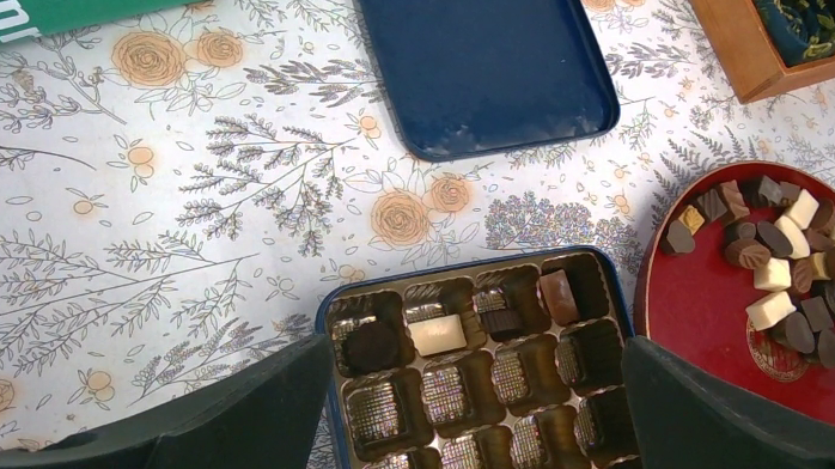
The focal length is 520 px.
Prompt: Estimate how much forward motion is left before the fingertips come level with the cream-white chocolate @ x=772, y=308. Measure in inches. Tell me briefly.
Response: Around 6.5 in to go.

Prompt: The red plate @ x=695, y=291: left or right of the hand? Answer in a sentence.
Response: The answer is right.

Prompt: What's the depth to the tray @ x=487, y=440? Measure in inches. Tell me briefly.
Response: Approximately 12.3 in.

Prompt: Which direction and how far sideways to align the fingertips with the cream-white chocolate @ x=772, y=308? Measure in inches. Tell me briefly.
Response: 9.2 in right or so.

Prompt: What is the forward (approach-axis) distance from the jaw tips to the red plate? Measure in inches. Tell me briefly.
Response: Roughly 6.9 in ahead of the tips.

